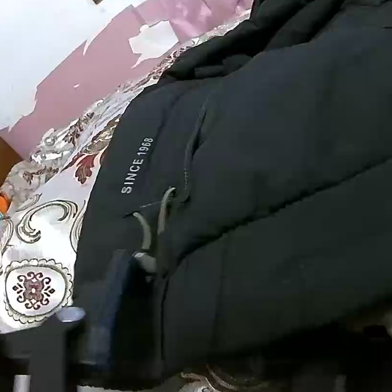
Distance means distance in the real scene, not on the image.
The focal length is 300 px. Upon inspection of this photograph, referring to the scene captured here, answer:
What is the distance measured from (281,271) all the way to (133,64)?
144.7 centimetres

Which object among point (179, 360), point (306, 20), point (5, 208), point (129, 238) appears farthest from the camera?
point (5, 208)

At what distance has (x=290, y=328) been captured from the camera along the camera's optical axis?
68 millimetres

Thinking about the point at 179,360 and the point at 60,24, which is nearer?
the point at 179,360

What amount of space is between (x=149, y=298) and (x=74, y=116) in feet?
5.080

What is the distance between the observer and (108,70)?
4.375ft

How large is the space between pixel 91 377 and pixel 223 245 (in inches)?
2.38

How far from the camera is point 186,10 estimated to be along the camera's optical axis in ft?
3.829

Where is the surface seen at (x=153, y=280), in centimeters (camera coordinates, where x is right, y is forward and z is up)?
(-1.6, 10.9, -3.2)

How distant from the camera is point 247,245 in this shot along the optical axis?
0.094 metres

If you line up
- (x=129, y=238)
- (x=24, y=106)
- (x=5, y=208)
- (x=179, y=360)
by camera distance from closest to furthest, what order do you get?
(x=179, y=360), (x=129, y=238), (x=5, y=208), (x=24, y=106)

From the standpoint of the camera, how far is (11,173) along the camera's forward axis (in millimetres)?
1222

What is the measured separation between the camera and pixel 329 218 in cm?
8.2

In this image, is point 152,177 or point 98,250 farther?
point 152,177

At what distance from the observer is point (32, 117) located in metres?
1.426

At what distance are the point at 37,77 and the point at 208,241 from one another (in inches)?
62.93

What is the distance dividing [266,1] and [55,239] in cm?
39.0

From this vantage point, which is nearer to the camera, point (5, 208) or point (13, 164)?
point (5, 208)

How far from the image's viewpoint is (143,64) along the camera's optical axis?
1326mm

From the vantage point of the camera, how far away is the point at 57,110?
1420 mm

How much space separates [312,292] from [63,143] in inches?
48.45

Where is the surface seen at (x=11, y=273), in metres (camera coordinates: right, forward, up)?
(-0.166, 0.227, -0.073)

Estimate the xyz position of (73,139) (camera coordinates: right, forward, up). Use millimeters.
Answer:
(-486, 1100, 223)
